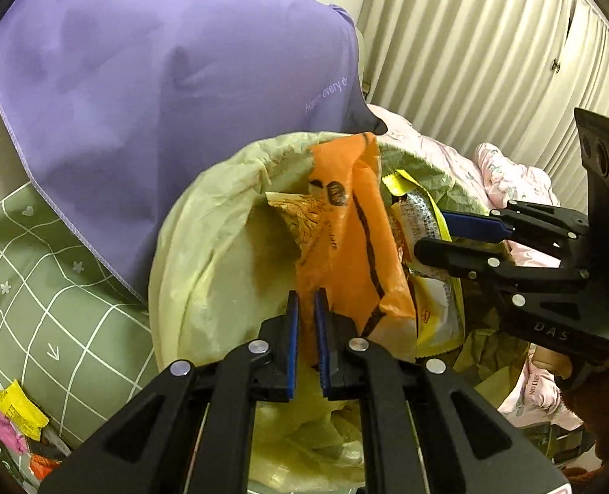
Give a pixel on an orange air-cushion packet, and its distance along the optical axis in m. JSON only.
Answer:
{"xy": [347, 243], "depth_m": 0.108}

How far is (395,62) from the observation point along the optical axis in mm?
1285

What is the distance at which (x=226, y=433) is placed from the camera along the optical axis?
0.150 feet

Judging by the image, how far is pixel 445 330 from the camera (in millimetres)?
129

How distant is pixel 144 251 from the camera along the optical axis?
17.1cm

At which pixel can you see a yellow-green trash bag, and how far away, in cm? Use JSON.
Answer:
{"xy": [209, 264], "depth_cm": 10.7}

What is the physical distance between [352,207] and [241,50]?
22.4 cm

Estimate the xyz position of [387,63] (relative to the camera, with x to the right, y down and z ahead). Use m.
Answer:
(0.581, -1.270, 1.314)

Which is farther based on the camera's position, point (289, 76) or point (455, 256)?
point (289, 76)

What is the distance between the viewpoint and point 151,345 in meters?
0.163

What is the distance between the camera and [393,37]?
113.6cm

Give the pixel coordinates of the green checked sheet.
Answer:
[43, 272]

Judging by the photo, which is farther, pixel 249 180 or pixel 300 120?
pixel 300 120

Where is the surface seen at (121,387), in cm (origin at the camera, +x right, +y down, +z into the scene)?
(-14.3, 11.2, 13.2)

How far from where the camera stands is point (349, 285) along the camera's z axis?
10.7 cm

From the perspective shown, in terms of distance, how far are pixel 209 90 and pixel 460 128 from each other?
1940mm

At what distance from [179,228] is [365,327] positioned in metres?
0.095

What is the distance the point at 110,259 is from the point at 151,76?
142 millimetres

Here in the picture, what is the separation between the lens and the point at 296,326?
3.70 inches
